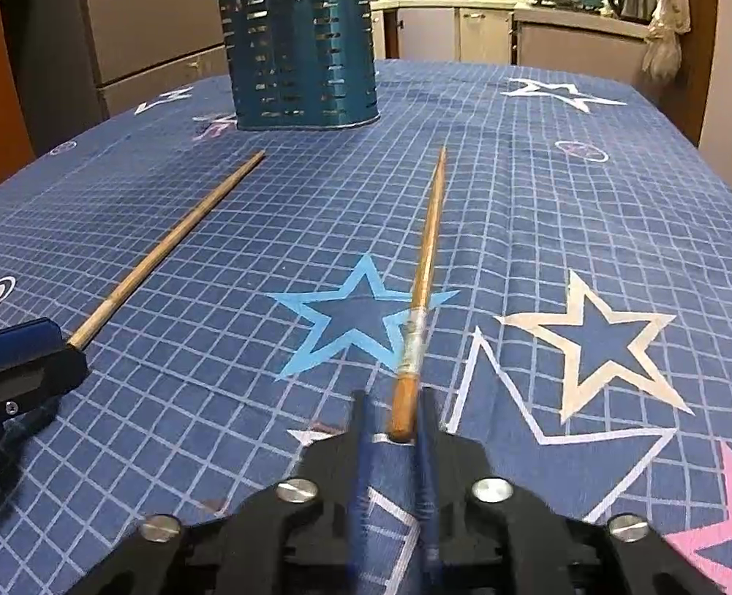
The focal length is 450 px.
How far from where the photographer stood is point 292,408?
139mm

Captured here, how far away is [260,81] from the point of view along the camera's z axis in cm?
36.7

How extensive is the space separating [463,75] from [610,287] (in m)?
0.463

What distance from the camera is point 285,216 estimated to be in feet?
0.805

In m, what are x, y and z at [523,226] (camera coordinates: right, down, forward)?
(0.079, -0.035, 0.214)

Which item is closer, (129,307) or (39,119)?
(129,307)

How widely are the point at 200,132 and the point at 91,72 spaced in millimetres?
607

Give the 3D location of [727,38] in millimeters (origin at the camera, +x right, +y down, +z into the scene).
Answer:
(976, -705, 772)

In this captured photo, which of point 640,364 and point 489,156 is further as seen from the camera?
point 489,156

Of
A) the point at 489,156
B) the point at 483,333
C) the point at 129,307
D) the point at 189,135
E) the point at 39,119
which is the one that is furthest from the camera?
the point at 39,119

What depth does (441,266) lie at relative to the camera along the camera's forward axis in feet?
0.634

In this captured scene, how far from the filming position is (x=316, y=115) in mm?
371

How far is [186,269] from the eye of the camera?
8.33 inches

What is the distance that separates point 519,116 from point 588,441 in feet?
1.113

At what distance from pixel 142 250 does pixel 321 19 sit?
23.1cm

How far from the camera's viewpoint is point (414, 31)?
2.603 meters

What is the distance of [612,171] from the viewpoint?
0.266 meters

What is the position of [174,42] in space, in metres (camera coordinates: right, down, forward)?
(-0.465, -0.599, 0.877)

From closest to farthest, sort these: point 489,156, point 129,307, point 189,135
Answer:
point 129,307
point 489,156
point 189,135

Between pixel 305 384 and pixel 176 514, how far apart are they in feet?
0.199

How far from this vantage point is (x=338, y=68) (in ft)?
1.119

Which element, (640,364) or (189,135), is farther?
(189,135)

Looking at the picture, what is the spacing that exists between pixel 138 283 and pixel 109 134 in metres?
0.437
